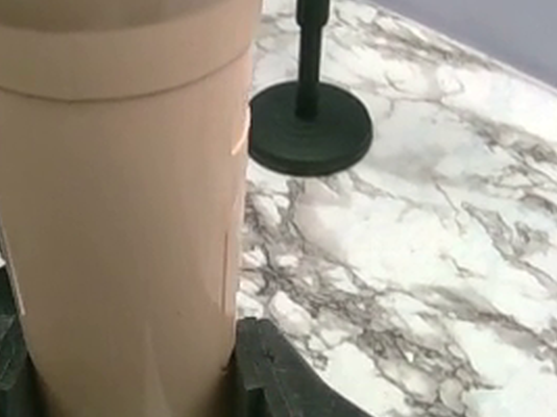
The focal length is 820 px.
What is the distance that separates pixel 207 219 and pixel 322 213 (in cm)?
54.1

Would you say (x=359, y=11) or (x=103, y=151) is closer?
(x=103, y=151)

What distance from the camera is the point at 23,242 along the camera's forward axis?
94 mm

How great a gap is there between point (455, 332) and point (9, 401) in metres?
0.484

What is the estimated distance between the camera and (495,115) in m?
0.724

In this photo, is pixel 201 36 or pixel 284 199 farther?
pixel 284 199

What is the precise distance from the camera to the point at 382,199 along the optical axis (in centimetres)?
64.9

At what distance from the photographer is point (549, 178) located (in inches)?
26.41

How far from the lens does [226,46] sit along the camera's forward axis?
0.081 m

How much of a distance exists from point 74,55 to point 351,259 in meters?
0.538

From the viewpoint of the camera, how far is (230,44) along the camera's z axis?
3.21 inches

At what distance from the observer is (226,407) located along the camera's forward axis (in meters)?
0.127

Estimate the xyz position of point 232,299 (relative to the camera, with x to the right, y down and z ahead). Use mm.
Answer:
(-7, 13, 114)

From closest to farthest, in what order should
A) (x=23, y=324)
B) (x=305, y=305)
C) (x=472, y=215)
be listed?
(x=23, y=324)
(x=305, y=305)
(x=472, y=215)

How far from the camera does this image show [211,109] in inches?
3.34

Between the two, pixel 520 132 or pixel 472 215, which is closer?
pixel 472 215

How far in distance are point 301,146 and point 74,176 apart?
0.586 meters

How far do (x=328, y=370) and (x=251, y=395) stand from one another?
438mm

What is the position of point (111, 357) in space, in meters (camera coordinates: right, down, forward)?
(-0.022, 0.019, 0.104)

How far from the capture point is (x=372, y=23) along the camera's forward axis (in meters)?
0.818

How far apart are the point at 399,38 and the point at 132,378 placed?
2.395 feet

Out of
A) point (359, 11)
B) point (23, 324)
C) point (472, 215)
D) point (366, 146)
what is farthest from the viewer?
point (359, 11)

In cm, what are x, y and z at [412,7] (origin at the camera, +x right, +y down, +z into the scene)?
(12.8, -19.7, 83.1)
